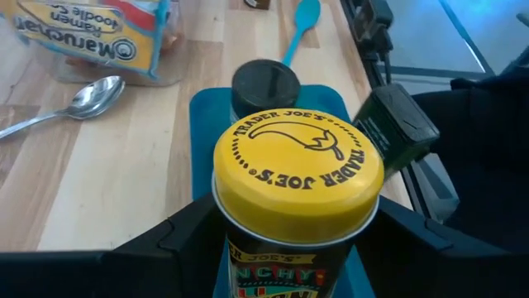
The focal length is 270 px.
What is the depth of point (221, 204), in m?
0.07
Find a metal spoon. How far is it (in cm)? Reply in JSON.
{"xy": [93, 99], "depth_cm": 25.9}
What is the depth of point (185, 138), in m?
0.27
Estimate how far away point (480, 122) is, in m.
0.66
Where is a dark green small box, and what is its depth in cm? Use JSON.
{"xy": [395, 128], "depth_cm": 20.4}
